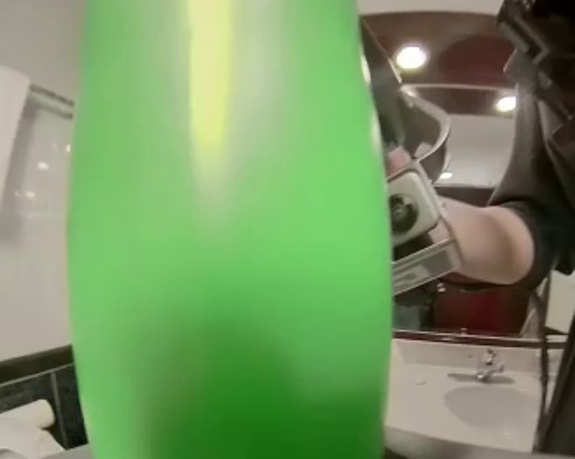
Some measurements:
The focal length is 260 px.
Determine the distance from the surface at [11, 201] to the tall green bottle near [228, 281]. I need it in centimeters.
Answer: ~84 centimeters
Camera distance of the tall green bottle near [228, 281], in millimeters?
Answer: ~39 millimeters
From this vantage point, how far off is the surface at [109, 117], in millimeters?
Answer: ~44 millimeters
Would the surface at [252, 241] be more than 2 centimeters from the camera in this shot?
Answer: yes
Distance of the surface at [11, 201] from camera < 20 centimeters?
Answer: no
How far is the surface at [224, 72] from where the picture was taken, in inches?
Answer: ~2 inches
